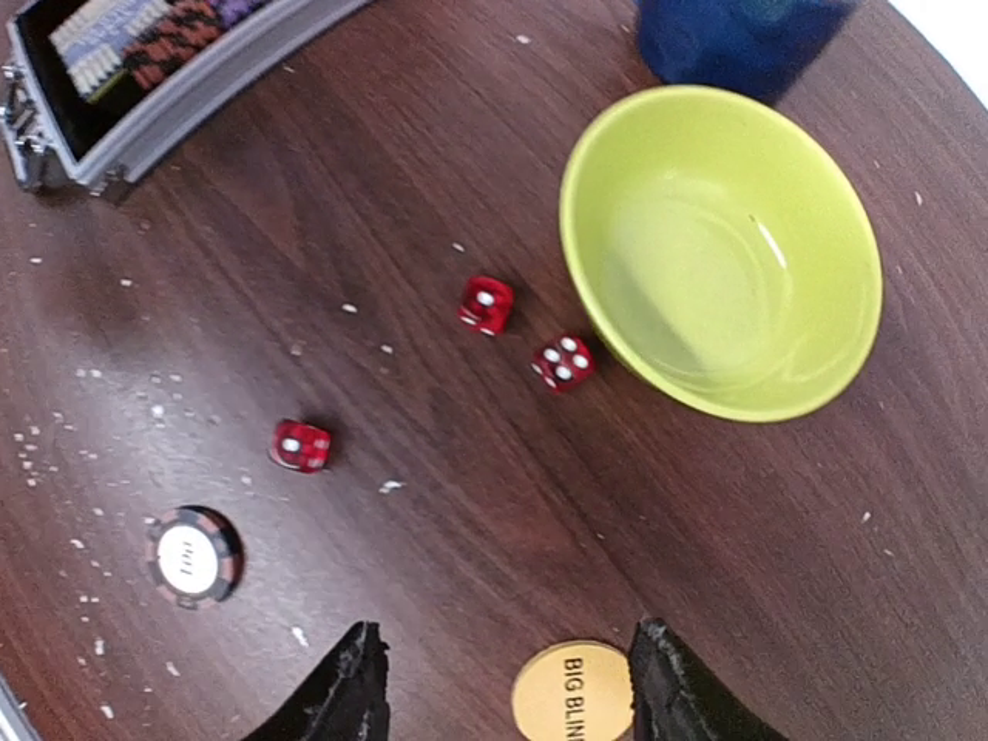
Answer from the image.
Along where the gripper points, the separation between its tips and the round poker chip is 5.9cm.
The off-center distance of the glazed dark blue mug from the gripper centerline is 9.0cm to the right.
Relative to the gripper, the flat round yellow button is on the right.
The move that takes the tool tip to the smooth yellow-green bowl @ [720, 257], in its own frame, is 8.2cm to the right, 5.0cm up and 12.7cm forward.
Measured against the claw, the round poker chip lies left.
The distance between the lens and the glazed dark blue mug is 15.8cm.
